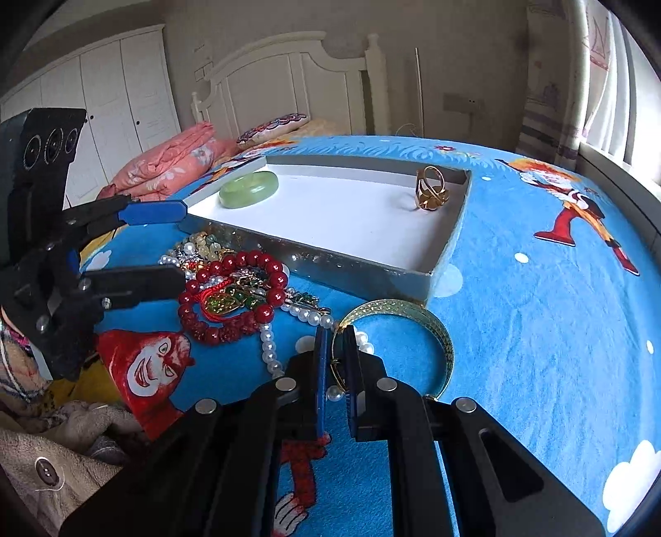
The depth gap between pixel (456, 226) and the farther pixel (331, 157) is 0.157 m.
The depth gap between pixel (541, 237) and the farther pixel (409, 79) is 0.696 m.
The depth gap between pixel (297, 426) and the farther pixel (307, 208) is 0.184 m.
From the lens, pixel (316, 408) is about 0.073 m away.
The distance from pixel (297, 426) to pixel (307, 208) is 0.216 m.
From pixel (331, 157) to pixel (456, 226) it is 0.210 m.
